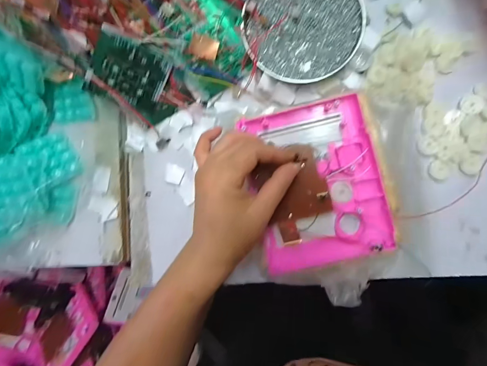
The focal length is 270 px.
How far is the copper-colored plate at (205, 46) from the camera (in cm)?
30.4
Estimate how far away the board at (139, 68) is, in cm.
30.0
